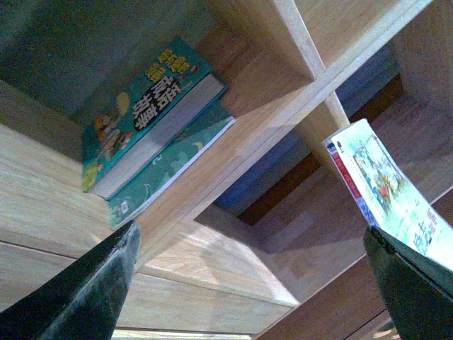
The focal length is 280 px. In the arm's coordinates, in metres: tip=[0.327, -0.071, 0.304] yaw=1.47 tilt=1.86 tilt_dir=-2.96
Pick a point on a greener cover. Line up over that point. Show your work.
Greener cover: pixel (176, 159)
Where the gripper would land: below the picture
Offset right in the picture ~ -0.056 m
Offset up in the picture ~ 0.287 m
Picture right, in the arm's axes = (cos(yaw), sin(yaw)) = (cos(1.47), sin(1.47)) = (0.101, 0.995)
Picture up, in the arm's axes = (-sin(yaw), cos(yaw)) = (-0.995, 0.101)
Move = offset right * picture right + offset up * picture up = -0.056 * (0.101, 0.995) + 0.287 * (-0.995, 0.101) = (-0.291, -0.027) m
Target = tip + move = (0.327, -0.071) + (-0.291, -0.027) = (0.036, -0.098) m
Length of the move = sqrt((-0.291)**2 + (-0.027)**2) = 0.292 m
Lined up already (within 0.02 m)? 0.292 >= 0.02, so no
